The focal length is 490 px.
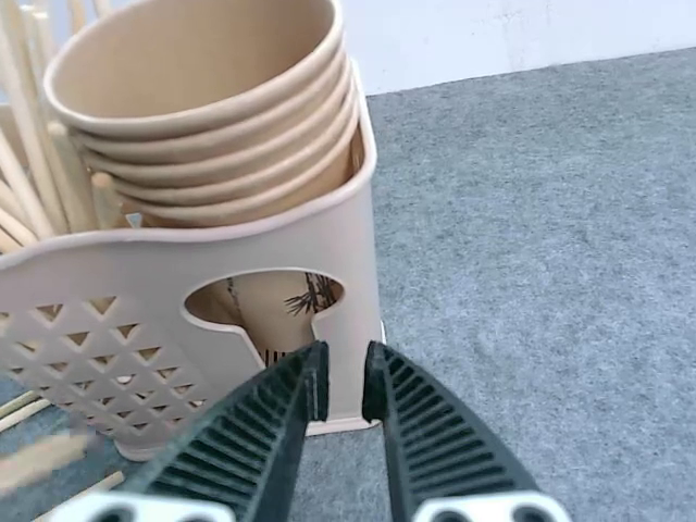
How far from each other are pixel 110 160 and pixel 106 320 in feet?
0.203

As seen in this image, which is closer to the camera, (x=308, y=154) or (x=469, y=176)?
(x=308, y=154)

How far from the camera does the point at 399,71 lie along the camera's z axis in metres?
0.466

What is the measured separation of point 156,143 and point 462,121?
1.198ft

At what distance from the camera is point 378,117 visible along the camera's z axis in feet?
1.468

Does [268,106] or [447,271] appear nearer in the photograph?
[268,106]

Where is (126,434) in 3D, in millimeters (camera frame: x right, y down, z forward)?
(-106, 78, 223)

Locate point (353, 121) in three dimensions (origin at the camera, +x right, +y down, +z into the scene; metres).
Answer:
(-0.002, -0.037, 0.128)

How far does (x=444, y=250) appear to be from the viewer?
1.063 ft

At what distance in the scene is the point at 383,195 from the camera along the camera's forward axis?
37.0cm

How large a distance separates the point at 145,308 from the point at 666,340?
0.256m

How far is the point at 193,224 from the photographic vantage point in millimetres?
126

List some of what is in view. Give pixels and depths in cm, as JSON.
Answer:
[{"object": "beige basket", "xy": [98, 314], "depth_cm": 15.0}]

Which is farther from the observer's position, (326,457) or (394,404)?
(326,457)

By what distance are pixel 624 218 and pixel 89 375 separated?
321mm

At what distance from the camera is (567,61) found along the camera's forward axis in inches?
18.93

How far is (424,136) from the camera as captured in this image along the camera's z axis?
0.420 metres

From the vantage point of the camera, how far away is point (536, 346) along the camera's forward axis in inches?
10.51
